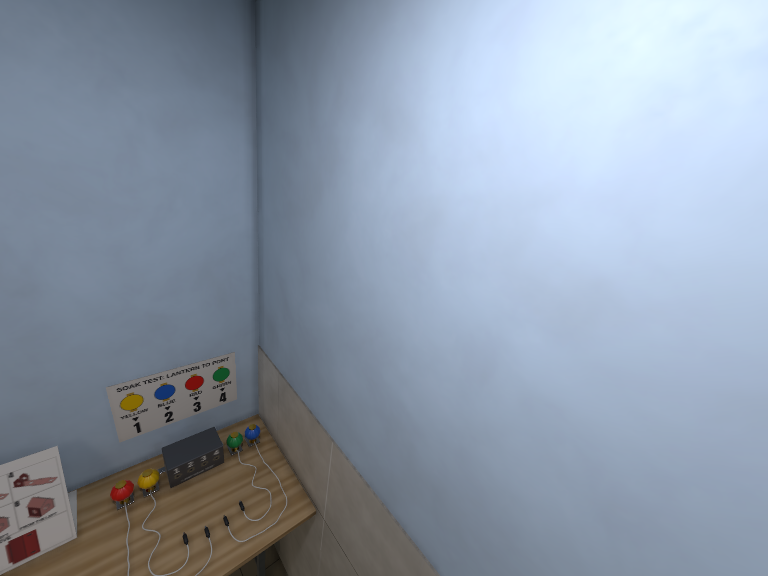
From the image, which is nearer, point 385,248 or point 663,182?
point 663,182

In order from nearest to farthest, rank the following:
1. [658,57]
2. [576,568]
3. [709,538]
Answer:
[658,57] → [709,538] → [576,568]

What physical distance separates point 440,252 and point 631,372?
0.323 meters

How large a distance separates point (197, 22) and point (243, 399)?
1.407 m

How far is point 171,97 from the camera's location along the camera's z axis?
2.971ft

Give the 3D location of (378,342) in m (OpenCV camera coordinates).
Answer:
(-0.013, 0.131, 0.757)

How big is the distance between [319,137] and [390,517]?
1006 mm

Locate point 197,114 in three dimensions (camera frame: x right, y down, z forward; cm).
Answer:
(-56.9, -52.9, 95.9)

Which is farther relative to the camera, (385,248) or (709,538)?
(385,248)

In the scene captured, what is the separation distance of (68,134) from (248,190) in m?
0.462

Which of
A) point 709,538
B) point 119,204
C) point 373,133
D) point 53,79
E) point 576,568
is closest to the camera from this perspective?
point 709,538

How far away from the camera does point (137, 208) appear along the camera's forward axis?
951mm

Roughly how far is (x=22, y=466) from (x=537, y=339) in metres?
1.487

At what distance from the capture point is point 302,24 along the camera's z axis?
784mm

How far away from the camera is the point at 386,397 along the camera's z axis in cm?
76.8

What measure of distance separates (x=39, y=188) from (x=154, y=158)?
0.271 meters

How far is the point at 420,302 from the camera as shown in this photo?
2.076 ft

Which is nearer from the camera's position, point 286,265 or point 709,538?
point 709,538

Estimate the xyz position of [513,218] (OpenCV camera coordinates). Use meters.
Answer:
(0.191, -0.103, 0.465)

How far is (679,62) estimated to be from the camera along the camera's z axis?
31.5 centimetres

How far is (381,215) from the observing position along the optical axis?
0.678 metres

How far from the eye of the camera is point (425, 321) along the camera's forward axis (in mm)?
631

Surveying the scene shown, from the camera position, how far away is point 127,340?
1.068 m
